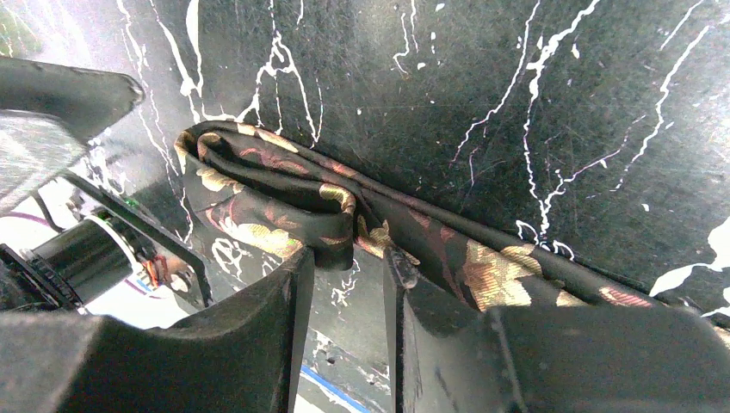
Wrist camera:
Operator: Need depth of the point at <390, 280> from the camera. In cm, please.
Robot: approximately 12.0 centimetres
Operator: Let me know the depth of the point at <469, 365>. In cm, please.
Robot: approximately 4.6 centimetres
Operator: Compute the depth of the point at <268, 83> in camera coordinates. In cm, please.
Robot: approximately 14.9 centimetres
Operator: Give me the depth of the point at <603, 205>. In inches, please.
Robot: approximately 4.2 inches
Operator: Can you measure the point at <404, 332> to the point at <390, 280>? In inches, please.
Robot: approximately 1.3 inches
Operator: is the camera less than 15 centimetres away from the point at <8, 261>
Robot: no
